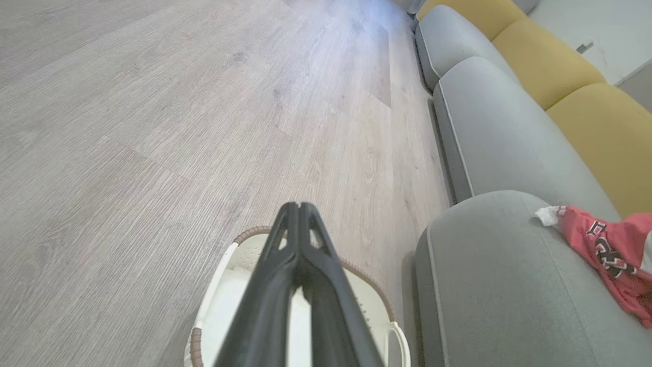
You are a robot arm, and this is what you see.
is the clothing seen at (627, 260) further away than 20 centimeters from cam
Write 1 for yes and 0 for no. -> 1
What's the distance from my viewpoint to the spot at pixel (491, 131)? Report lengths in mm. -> 1146
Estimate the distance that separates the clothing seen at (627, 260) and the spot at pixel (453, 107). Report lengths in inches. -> 42.8
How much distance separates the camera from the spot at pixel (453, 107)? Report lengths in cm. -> 144.0
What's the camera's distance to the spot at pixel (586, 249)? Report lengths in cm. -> 52.7
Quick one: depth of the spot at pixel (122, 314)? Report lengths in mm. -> 399
